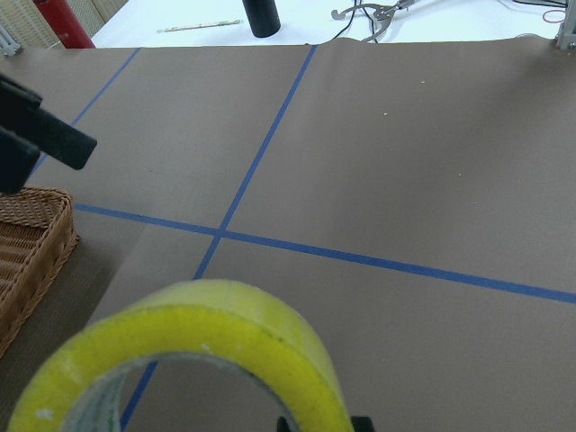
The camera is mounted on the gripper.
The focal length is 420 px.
(1) Depth-wise, the spot at column 550, row 17 or the spot at column 567, row 377: which comes first?
Solution: the spot at column 567, row 377
(2) what is distance of the spot at column 510, row 319 to the camera
Solution: 38.1 cm
(3) Is the spot at column 315, row 108 or the spot at column 106, row 112 the nearer one?
Solution: the spot at column 315, row 108
(4) Pick the farther one: the spot at column 515, row 104 or the spot at column 434, row 303.
Solution: the spot at column 515, row 104
(5) Could you work out the distance between the spot at column 550, row 17 and the spot at column 510, row 319?
Solution: 68.4 cm
(6) What is the Euclidean distance between the spot at column 515, row 104 and the spot at column 106, row 112?
Solution: 66.9 cm
